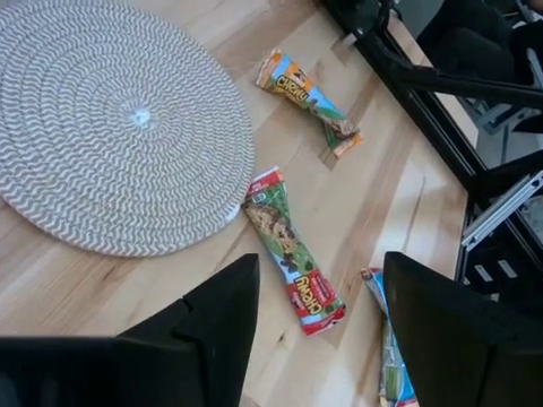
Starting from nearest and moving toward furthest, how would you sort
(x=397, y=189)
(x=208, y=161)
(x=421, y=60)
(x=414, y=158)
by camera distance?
(x=208, y=161), (x=397, y=189), (x=414, y=158), (x=421, y=60)

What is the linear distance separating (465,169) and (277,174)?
1.277 ft

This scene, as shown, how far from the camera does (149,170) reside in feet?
0.854

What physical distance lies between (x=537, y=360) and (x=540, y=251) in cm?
73.1

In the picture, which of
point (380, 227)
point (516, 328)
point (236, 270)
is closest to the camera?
point (516, 328)

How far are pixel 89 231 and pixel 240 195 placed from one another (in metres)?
0.114

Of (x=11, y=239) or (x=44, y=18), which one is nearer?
(x=11, y=239)

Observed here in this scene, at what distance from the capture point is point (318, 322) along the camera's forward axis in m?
0.297

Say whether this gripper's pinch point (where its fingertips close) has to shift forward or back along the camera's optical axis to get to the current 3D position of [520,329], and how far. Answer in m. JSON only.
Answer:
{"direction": "back", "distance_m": 0.049}

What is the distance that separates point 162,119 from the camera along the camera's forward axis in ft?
0.915

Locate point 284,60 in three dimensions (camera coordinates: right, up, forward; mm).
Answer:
(13, 138, 355)

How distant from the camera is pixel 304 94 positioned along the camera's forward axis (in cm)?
36.4

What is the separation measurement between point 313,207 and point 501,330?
0.976ft

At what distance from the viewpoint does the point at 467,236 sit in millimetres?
515

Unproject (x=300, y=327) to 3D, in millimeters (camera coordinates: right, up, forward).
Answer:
(24, -103, 301)

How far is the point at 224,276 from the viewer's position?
88 millimetres

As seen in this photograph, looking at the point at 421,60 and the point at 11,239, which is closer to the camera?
the point at 11,239

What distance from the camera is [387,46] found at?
0.531 meters

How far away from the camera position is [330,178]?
38.5cm

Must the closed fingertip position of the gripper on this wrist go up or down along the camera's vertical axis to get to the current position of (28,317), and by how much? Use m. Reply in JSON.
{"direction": "down", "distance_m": 0.041}

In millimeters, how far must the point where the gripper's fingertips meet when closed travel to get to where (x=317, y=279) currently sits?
194

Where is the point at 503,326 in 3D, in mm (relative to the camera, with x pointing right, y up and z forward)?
(40, -21, 61)

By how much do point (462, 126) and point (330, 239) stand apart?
1.398 ft

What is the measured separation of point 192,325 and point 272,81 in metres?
0.327

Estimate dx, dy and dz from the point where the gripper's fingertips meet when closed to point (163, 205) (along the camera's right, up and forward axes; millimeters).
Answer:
(-90, 19, 149)

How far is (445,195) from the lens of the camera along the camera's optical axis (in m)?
0.529

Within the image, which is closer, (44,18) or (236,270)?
(236,270)
